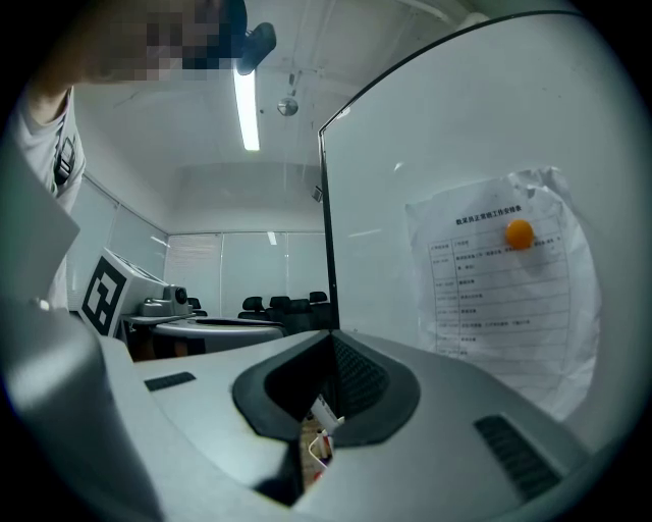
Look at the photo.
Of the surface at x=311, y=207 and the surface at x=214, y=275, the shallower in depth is the surface at x=214, y=275.
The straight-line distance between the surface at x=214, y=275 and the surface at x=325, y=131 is two hundred eighty centimetres.
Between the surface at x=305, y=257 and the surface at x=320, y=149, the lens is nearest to the surface at x=320, y=149.
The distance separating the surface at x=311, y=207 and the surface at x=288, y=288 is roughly one hundred sixty-one centimetres.
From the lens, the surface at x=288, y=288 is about two hundred fifty-seven centimetres away.
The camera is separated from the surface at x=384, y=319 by twenty-one centimetres.
